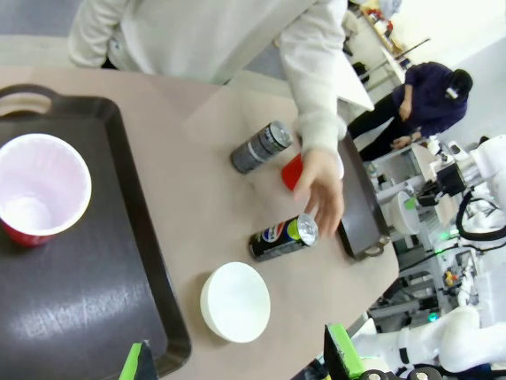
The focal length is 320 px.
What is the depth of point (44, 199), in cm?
34.1
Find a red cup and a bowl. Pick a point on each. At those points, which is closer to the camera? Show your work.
Red cup: pixel (288, 168), depth ≈ 66.0 cm
Bowl: pixel (235, 297), depth ≈ 43.7 cm
Depths: 43.7 < 66.0
Closer to the camera: bowl
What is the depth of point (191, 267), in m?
0.461
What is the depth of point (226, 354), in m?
0.446
